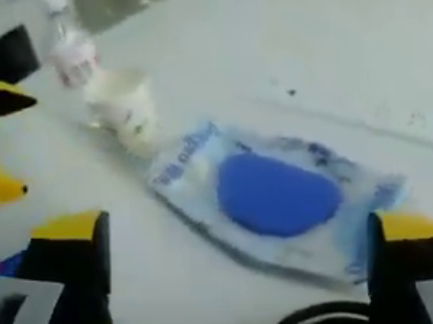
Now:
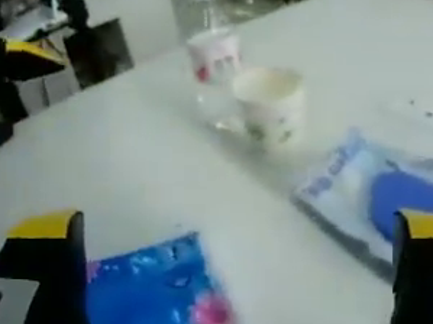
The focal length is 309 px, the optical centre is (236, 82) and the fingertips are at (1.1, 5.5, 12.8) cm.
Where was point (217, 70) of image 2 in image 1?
[76, 75]
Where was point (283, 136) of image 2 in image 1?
[134, 131]
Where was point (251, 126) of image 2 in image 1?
[104, 124]
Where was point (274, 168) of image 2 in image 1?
[132, 161]
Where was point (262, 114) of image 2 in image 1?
[111, 112]
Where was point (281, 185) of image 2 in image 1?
[137, 177]
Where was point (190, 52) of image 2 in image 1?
[54, 61]
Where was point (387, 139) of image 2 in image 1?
[241, 122]
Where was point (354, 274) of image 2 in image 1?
[203, 255]
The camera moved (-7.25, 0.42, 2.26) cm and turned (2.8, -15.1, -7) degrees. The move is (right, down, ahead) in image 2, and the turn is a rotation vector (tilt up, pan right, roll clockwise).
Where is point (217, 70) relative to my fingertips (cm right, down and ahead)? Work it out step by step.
Match in image 1: (76, 75)
Lens distortion: too large to triangulate
Estimated depth ≈ 33.6 cm
Right of the camera = (x − centre x) × depth / focal length = (217 − 236) × 33.6 / 309 = -2.1 cm
Down from the camera = (y − centre y) × depth / focal length = (70 − 82) × 33.6 / 309 = -1.3 cm
From the fingertips = (right, down, depth) − fingertips = (-2.1, -1.3, 33.6) − (1.1, 5.5, 12.8) = (-3.2, -6.8, 20.8) cm
Would the fingertips close on that exact spot? no
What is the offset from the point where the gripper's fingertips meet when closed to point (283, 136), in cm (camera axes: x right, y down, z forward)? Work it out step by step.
Match in image 1: (134, 131)
Lens distortion: too large to triangulate
Estimated depth ≈ 28.8 cm
Right of the camera = (x − centre x) × depth / focal length = (283 − 236) × 28.8 / 309 = 4.4 cm
Down from the camera = (y − centre y) × depth / focal length = (136 − 82) × 28.8 / 309 = 5.0 cm
From the fingertips = (right, down, depth) − fingertips = (4.4, 5.0, 28.8) − (1.1, 5.5, 12.8) = (3.3, -0.5, 16.0) cm
Would the fingertips close on that exact spot? no
